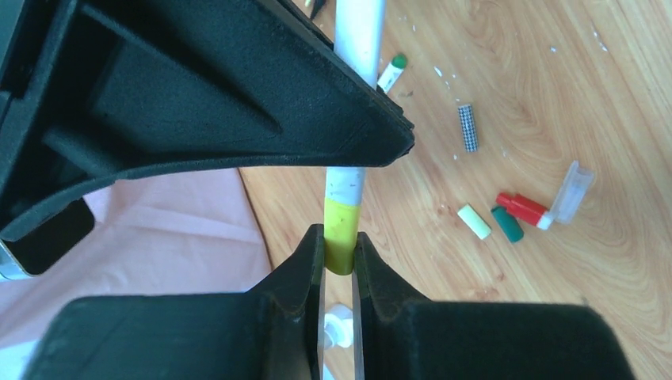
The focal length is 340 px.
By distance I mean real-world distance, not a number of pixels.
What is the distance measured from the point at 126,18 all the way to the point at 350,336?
0.483m

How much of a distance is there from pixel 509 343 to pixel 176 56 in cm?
8.5

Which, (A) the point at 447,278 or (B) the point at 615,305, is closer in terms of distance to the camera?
(B) the point at 615,305

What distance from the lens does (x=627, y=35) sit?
184 mm

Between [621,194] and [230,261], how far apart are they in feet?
1.686

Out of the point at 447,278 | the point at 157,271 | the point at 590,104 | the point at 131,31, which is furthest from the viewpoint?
the point at 157,271

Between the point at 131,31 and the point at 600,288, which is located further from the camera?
the point at 600,288

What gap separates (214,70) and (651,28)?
8.72 inches

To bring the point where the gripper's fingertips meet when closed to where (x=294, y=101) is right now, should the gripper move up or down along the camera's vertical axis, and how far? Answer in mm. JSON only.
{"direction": "up", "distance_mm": 42}

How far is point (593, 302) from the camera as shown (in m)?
0.257

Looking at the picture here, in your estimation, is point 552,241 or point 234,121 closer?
point 234,121

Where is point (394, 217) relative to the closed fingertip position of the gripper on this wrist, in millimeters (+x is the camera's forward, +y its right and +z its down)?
(214, 56, 7)

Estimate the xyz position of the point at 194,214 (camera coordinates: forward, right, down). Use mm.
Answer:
(530, -229, 32)

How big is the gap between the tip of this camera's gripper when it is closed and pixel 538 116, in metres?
0.172

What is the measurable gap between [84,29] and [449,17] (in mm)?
234

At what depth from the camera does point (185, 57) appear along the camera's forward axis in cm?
8.0

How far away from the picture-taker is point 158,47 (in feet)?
0.248

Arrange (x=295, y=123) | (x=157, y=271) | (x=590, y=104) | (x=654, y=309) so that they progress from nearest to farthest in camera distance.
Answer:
1. (x=295, y=123)
2. (x=590, y=104)
3. (x=654, y=309)
4. (x=157, y=271)

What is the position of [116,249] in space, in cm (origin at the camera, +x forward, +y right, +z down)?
(47.6, -31.7, 7.9)

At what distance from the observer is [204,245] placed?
21.23 inches

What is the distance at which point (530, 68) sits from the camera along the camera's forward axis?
22.1 centimetres

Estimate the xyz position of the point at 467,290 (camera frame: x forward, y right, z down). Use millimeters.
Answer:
(338, 124, 97)

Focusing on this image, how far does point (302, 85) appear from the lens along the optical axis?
8.7 centimetres

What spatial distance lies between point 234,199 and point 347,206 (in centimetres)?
48.1

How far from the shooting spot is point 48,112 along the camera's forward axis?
0.265 feet

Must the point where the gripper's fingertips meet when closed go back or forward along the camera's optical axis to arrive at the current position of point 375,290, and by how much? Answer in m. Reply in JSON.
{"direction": "back", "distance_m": 0.068}

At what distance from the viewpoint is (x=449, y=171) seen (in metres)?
0.295
